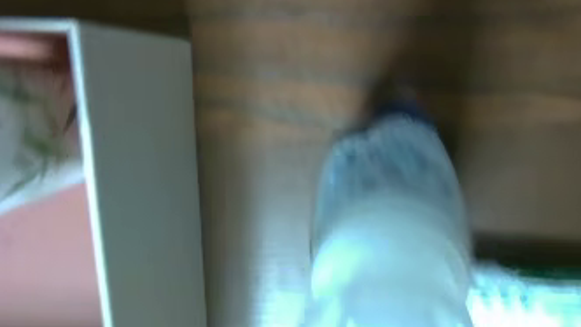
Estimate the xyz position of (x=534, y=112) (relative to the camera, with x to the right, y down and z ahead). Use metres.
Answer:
(0.107, -0.023, 0.239)

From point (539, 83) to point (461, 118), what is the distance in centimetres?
3.7

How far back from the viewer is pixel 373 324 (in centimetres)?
11.0

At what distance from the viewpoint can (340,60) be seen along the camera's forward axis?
0.827ft

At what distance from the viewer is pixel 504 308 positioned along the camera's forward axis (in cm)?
22.7

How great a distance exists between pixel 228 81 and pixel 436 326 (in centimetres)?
17.5

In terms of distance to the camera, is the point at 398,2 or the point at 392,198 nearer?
the point at 392,198

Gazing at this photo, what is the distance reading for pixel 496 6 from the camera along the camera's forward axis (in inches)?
9.30

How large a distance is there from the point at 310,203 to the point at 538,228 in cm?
10.6

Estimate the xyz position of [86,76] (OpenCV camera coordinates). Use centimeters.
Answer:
(-5.8, -2.5, 17.9)

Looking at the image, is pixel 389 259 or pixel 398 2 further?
pixel 398 2

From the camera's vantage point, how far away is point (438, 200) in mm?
145

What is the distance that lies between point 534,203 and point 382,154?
0.124m

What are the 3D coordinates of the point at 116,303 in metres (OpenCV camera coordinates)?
(-0.055, 0.046, 0.191)

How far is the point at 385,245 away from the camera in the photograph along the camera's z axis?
12.8 centimetres

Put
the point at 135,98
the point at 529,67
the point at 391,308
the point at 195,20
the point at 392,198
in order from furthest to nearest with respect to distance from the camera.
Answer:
the point at 195,20 → the point at 529,67 → the point at 135,98 → the point at 392,198 → the point at 391,308

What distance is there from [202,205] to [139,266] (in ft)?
0.224

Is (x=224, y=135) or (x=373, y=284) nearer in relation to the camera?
(x=373, y=284)

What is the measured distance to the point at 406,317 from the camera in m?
0.112

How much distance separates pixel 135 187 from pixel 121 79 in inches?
1.44

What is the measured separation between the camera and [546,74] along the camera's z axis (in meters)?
0.236

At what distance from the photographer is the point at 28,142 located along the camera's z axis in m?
0.191

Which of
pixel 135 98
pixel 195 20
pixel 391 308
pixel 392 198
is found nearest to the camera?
pixel 391 308
